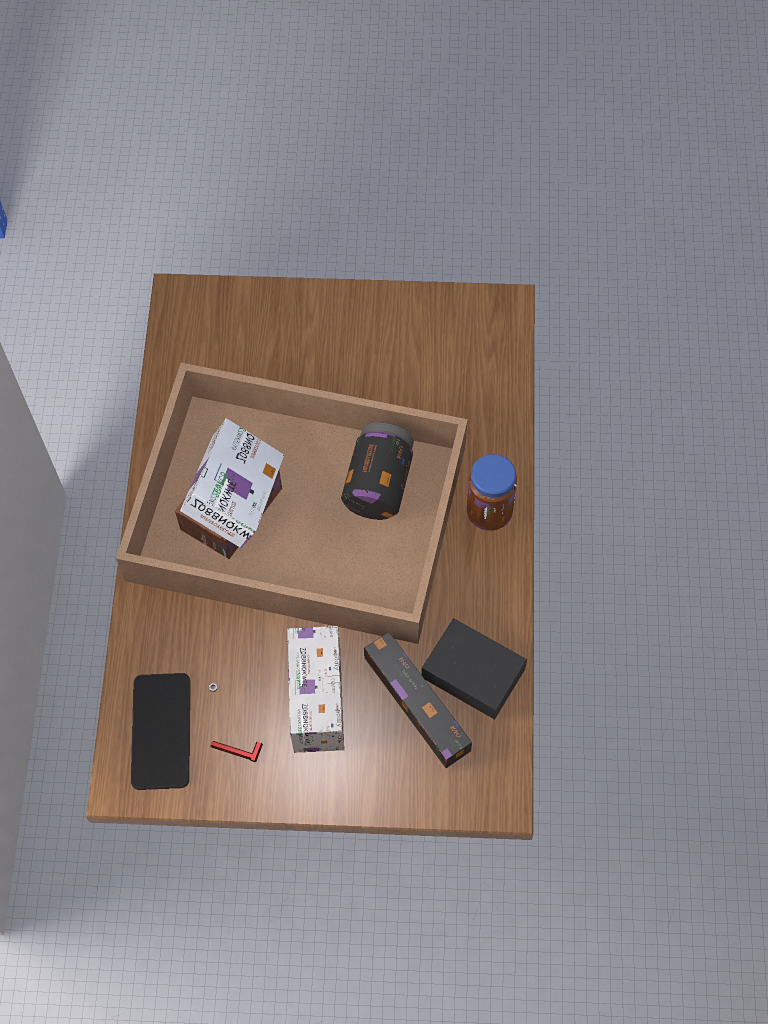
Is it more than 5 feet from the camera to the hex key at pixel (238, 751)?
yes
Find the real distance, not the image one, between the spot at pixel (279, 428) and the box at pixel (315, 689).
1.4 feet
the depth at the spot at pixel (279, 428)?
Looks like 7.3 feet.
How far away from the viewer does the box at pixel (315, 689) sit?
Roughly 6.5 feet from the viewpoint.
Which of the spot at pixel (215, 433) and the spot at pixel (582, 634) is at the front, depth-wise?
It's the spot at pixel (215, 433).
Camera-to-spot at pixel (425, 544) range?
Close to 7.0 feet.
